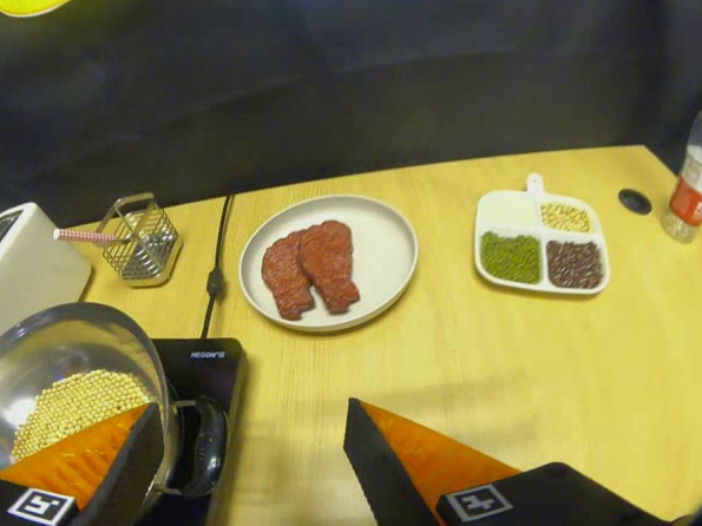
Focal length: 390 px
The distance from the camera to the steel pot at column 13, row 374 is 246 mm.
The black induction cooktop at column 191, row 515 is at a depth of 197 mm.
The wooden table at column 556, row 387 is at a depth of 292 mm.
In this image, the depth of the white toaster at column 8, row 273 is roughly 320 mm.
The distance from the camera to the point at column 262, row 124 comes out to 508 mm.
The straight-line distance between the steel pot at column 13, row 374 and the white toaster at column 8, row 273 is 163 mm.
